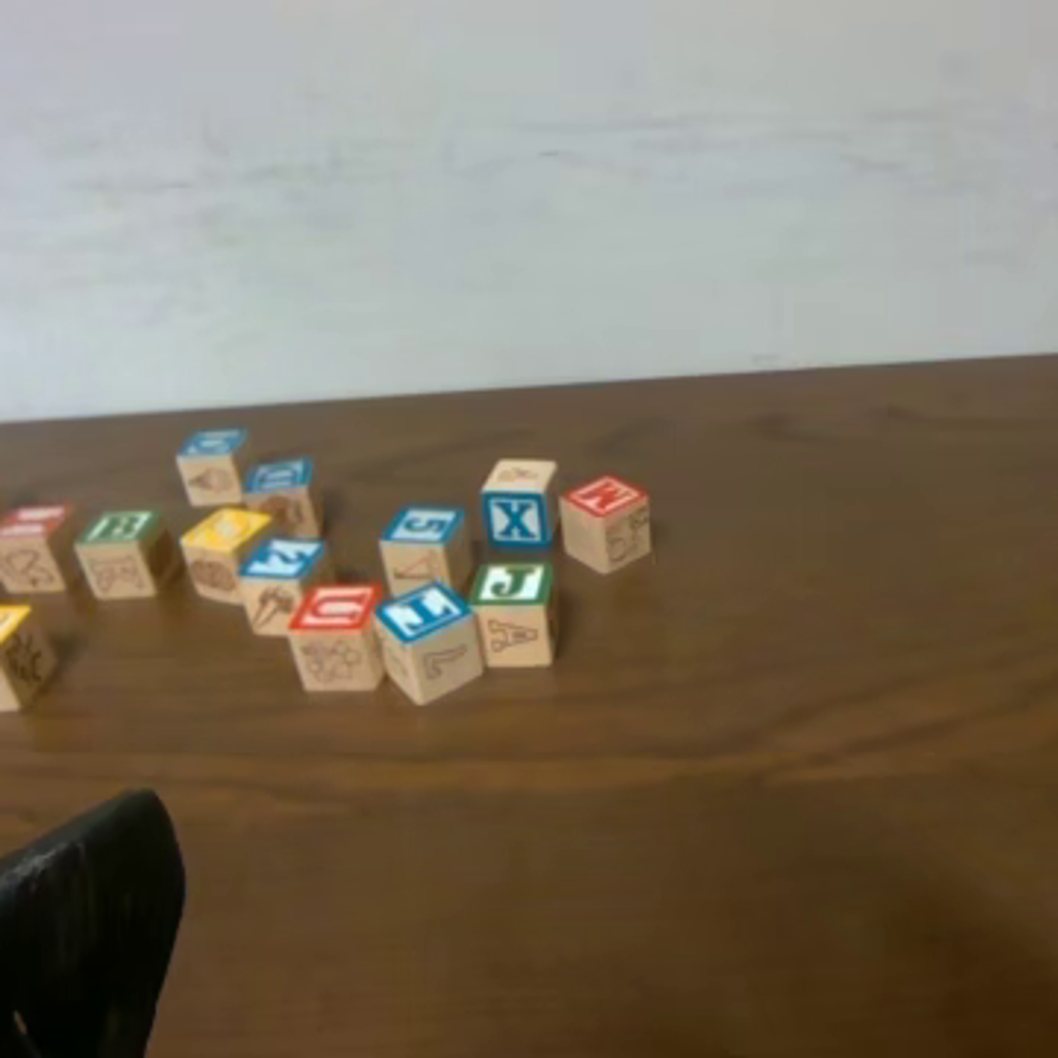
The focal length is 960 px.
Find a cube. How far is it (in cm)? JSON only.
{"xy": [336, 645], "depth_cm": 36.2}
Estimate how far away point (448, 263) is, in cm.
57.8
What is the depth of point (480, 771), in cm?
33.3
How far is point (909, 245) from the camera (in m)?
0.581
